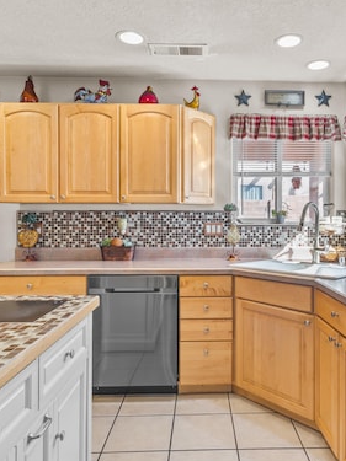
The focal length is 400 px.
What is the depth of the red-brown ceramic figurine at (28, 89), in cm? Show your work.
Edge pixels: (29, 75), (29, 103)
True size: about 21.1 cm
Size in the image = 103 - 75 = 28 px
Depth = focal length * true size / size in the image = 400 * 21.1 / 28 = 301.4 cm
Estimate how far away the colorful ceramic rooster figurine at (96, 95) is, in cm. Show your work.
Edge pixels: (74, 93), (111, 93)
True size: about 28.8 cm
Size in the image = 111 - 74 = 37 px
Depth = focal length * true size / size in the image = 400 * 28.8 / 37 = 311.4 cm
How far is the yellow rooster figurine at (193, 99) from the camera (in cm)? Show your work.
Edge pixels: (196, 85), (196, 109)
True size: about 19.4 cm
Size in the image = 109 - 85 = 24 px
Depth = focal length * true size / size in the image = 400 * 19.4 / 24 = 323.3 cm
